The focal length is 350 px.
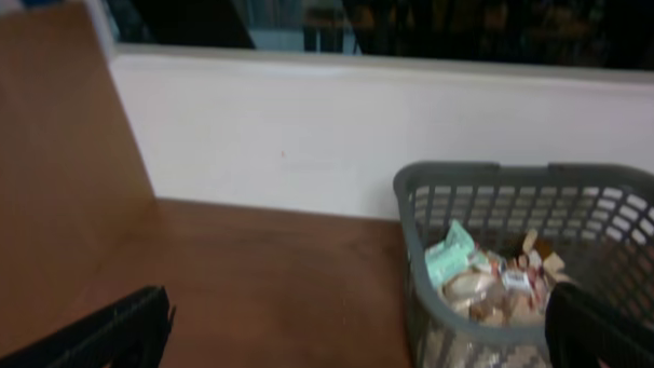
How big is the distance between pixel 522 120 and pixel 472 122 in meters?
0.095

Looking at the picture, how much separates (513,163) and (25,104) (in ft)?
2.921

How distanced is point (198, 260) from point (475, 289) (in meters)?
0.553

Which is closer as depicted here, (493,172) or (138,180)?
(493,172)

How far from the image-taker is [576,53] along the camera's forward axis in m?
0.610

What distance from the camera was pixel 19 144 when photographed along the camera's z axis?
0.557 meters

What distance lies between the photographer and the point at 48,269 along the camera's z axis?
2.044 ft

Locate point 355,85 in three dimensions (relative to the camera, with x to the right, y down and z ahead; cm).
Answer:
(5.6, -19.1, 67.9)

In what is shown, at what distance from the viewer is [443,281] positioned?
560 millimetres

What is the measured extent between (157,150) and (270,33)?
0.401 metres

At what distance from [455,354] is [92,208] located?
714mm

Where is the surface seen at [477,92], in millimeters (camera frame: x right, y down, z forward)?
(284, -173, 651)

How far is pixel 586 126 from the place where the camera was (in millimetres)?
658

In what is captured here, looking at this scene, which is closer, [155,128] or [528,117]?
[528,117]

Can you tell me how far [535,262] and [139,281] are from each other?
28.72 inches

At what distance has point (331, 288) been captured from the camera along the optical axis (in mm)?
700

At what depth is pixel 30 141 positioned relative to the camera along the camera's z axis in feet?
1.886

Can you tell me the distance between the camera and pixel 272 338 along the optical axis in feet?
2.028

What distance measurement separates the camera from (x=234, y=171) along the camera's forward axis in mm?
846

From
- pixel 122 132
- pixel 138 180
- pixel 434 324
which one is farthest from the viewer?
pixel 138 180

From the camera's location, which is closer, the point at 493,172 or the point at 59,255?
the point at 493,172

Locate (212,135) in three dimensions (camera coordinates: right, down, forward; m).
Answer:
(-0.258, -0.109, 0.794)

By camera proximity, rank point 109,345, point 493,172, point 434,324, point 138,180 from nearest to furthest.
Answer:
point 109,345, point 434,324, point 493,172, point 138,180
